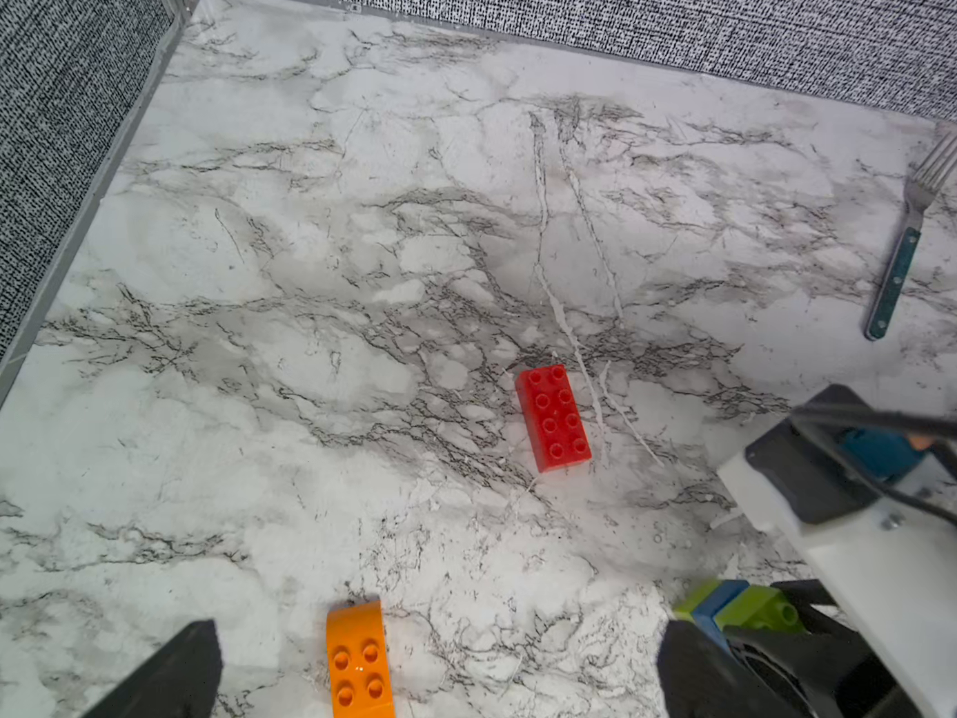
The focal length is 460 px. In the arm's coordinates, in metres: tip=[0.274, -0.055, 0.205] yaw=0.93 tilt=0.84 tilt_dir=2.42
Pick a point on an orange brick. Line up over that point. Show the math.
Orange brick: at (354, 626)
Going straight down, the gripper lands at: (402, 597)
Error right in the picture ≈ -0.026 m
Error up in the picture ≈ -0.013 m
Picture right, in the arm's axes = (cos(yaw), sin(yaw)) = (cos(0.93), sin(0.93)) = (0.598, 0.802)
Picture up, in the arm's axes = (-sin(yaw), cos(yaw)) = (-0.802, 0.598)
Move = error right × picture right + error up × picture up = -0.026 × (0.598, 0.802) + (-0.013) × (-0.802, 0.598) = (-0.005, -0.029) m
New position = tip + move = (0.274, -0.055) + (-0.005, -0.029) = (0.269, -0.084) m
Length of the move = √((-0.005)² + (-0.029)²) = 0.029 m
Lined up already (within 0.02 m)? 0.029 ≥ 0.02, so no
